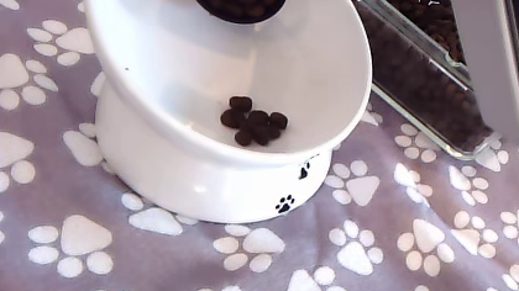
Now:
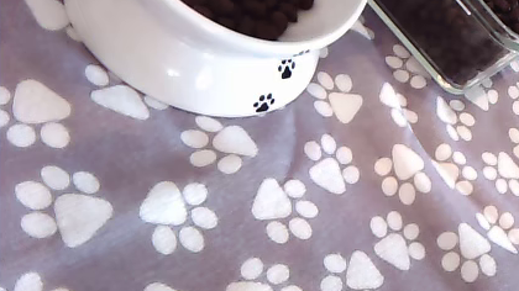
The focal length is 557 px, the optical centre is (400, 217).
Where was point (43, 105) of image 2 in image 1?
[88, 237]
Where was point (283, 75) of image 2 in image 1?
[300, 176]
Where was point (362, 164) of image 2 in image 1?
[385, 244]
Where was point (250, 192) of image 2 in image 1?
[282, 287]
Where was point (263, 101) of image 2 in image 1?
[284, 202]
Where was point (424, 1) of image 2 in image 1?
[423, 82]
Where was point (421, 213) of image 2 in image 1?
[448, 283]
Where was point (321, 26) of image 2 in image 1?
[330, 128]
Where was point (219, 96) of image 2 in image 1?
[243, 203]
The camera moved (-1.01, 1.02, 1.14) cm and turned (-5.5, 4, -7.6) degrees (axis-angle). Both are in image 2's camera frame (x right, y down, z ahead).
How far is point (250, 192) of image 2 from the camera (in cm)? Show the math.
In image 1: (282, 287)
Lens distortion: small
Corrected for the turn = (282, 287) rotated by (5.5, -4, 7.6) degrees = (237, 215)
Disparity in y = 215 - 192 = 23 px
Pixels from centre = 215 - 217 = -2 px
Depth = (focal length * move down - pixels from centre * move ahead) / disparity = (557 * 1.02 - (-2) * 1.14) / 23 = (568.14 - (-2.28)) / 23 = 570.42 / 23 = 24.8 cm
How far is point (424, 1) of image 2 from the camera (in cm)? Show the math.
In image 1: (423, 82)
Lens distortion: small
Corrected for the turn = (423, 82) rotated by (5.5, -4, 7.6) degrees = (406, 26)
Disparity in y = 26 - 1 = 25 px
Pixels from centre = 26 - 217 = -191 px
Depth = (focal length * move down - pixels from centre * move ahead) / disparity = (557 * 1.02 - (-191) * 1.14) / 25 = (568.14 - (-217.74)) / 25 = 785.88 / 25 = 31.4 cm
